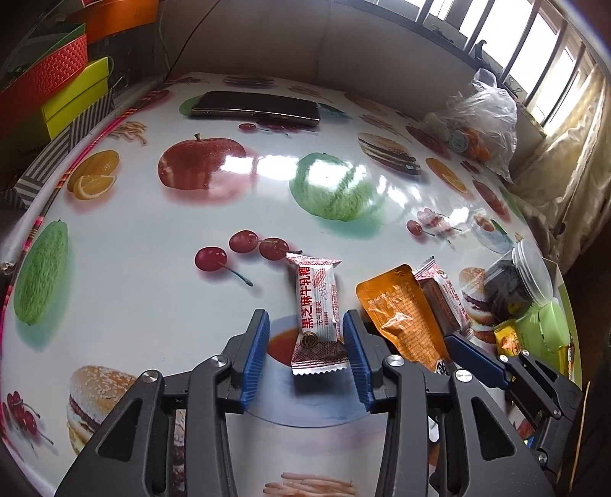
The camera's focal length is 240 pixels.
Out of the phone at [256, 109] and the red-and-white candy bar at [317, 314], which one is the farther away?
the phone

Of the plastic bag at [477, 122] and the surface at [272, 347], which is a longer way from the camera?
the plastic bag at [477, 122]

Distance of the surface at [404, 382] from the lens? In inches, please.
2.6 inches

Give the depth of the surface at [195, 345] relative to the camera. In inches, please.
4.4 inches

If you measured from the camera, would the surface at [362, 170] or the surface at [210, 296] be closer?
the surface at [210, 296]

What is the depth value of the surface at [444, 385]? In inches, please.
2.6 inches

